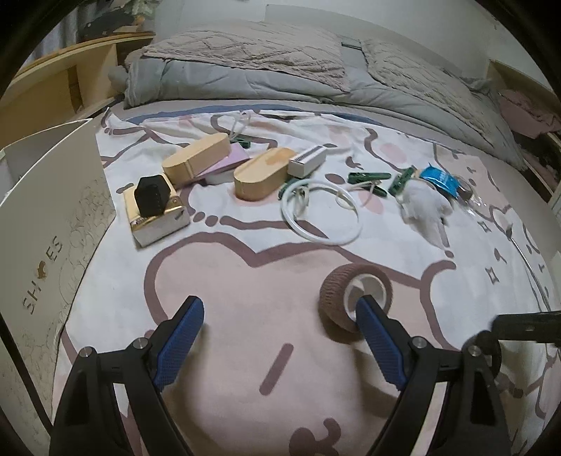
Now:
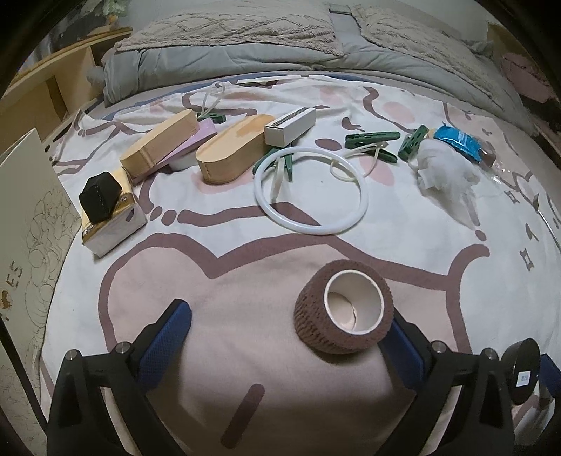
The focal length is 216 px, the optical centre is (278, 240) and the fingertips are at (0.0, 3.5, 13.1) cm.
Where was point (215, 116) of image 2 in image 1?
[242, 141]
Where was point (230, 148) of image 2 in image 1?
[262, 174]
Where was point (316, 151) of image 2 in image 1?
[326, 183]
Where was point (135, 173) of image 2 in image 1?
[176, 180]
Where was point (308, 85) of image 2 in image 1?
[320, 124]
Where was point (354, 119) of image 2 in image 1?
[355, 158]
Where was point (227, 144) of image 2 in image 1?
[259, 170]
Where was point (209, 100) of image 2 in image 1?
[237, 126]
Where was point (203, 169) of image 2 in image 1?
[239, 187]
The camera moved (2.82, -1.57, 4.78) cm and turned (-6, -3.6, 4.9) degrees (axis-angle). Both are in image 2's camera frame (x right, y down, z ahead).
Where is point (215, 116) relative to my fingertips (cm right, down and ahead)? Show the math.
Same point in image 1: (242, 141)
Lens distortion: too large to triangulate
Depth ~ 21.7 cm
Right of the camera ~ -7.5 cm
Down from the camera ~ -14.7 cm
Offset = (right, down, depth) - fingertips = (-7.5, -14.7, 21.7) - (0.0, 3.5, 13.1) = (-7.5, -18.2, 8.6) cm
Is that point where the fingertips would close? no
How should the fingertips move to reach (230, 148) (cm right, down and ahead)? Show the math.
Same point in image 1: (262, 174)
Lens distortion: too large to triangulate
Depth ~ 15.5 cm
Right of the camera ~ -3.8 cm
Down from the camera ~ -7.2 cm
Offset = (right, down, depth) - fingertips = (-3.8, -7.2, 15.5) - (0.0, 3.5, 13.1) = (-3.8, -10.7, 2.4) cm
Is that point where the fingertips would close? no
